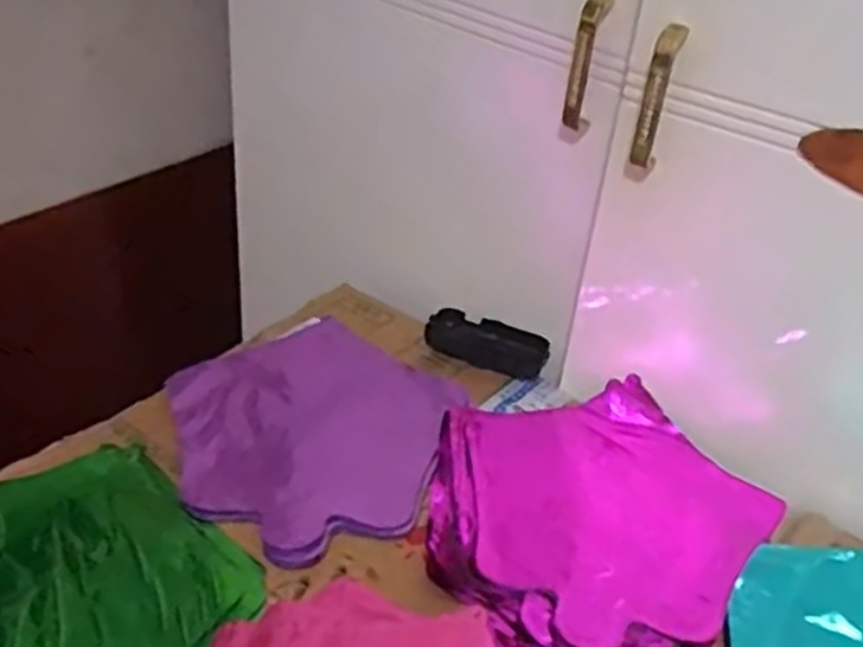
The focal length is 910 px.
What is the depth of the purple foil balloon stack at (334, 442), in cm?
71.1
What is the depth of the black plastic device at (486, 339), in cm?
82.3
